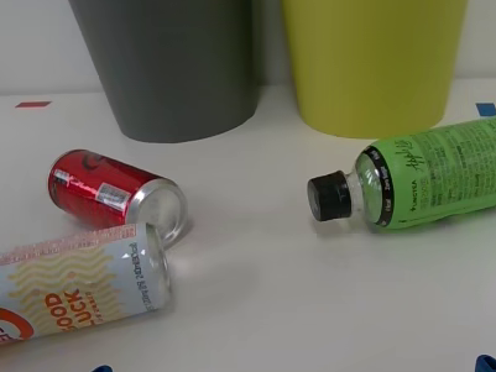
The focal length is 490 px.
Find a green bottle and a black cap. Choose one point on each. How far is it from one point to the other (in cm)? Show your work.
Green bottle: at (473, 166), depth ≈ 31.5 cm
Black cap: at (333, 197), depth ≈ 31.7 cm
Gap in the image plane ≈ 9.3 cm
Depth gap = 31.7 - 31.5 = 0.2 cm
Distance = sqrt(gap in the image plane^2 + depth gap^2) = sqrt(9.3^2 + 0.2^2) = 9.3 cm
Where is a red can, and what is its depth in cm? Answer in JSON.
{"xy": [98, 190], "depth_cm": 33.8}
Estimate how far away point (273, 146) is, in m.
0.48
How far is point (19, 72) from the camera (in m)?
0.66
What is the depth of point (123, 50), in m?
0.45
